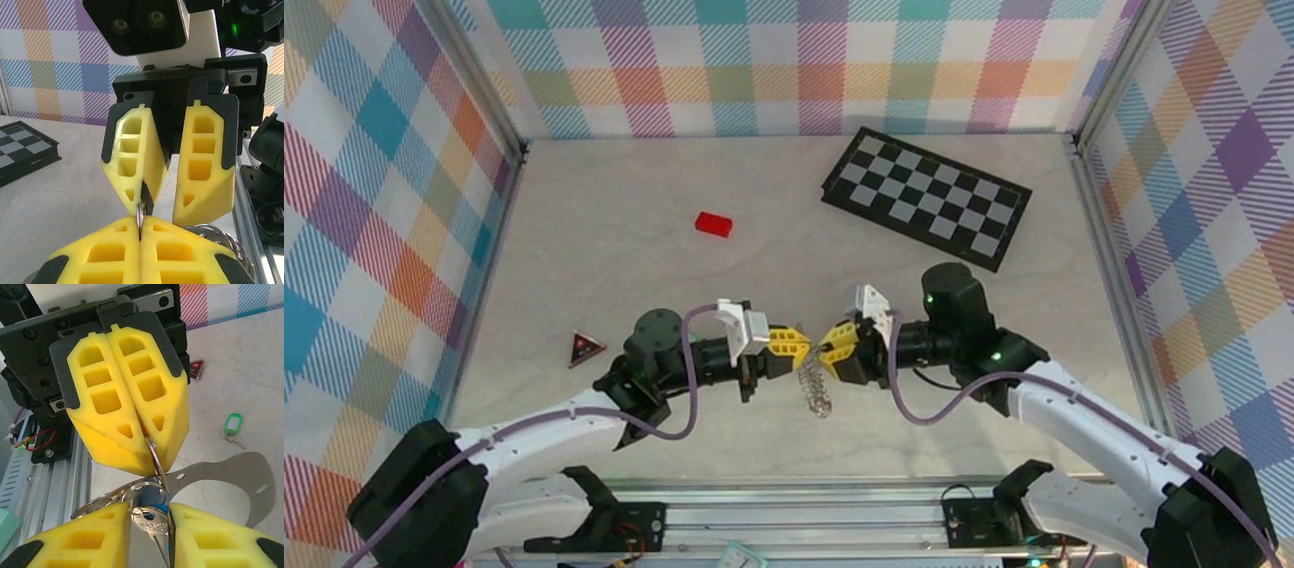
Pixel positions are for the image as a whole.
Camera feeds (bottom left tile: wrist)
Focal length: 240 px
The point at (196, 518) appears at a camera distance of 7.6 centimeters.
Checking the grey metal plate at (245, 479) against the green key at (233, 424), the farther from the camera turns out to be the green key.
The z-distance from the camera to the blue key at (163, 508) is 10.0 centimeters.
The scene depth at the point at (183, 544) is 6.2 centimeters.
From the viewpoint of this photo, the point at (95, 472) is 37.0 centimeters away.
Comparing how far the point at (108, 390) and the point at (47, 330) are from the camera, the nearer is the point at (108, 390).
From where the picture was taken, the point at (213, 367) is about 49.9 centimeters away.
The distance from the camera to the point at (98, 536) comes out to 7.1 centimeters.
